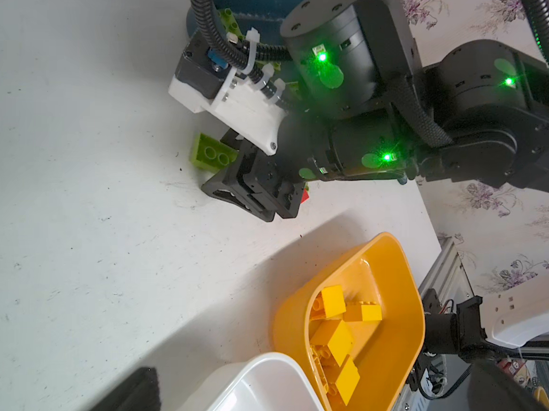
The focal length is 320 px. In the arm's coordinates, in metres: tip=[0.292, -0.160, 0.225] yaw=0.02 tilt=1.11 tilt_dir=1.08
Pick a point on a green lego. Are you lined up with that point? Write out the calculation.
Green lego: pixel (210, 154)
Spot straight below the gripper: (101, 369)
Gap right in the image ≈ 0.052 m
Gap up in the image ≈ 0.188 m
Image right, in the arm's axes = (cos(yaw), sin(yaw)) = (cos(0.02), sin(0.02)) = (1.000, 0.020)
Image up, in the arm's axes = (-sin(yaw), cos(yaw)) = (-0.020, 1.000)
Move = gap right × image right + gap up × image up = 0.052 × (1.000, 0.020) + 0.188 × (-0.020, 1.000) = (0.048, 0.189) m
Goal = tip + move = (0.292, -0.160) + (0.048, 0.189) = (0.340, 0.029) m
Length of the move = √(0.048² + 0.189²) = 0.195 m
Lined up (within 0.02 m)? 0.195 ≥ 0.02, so no
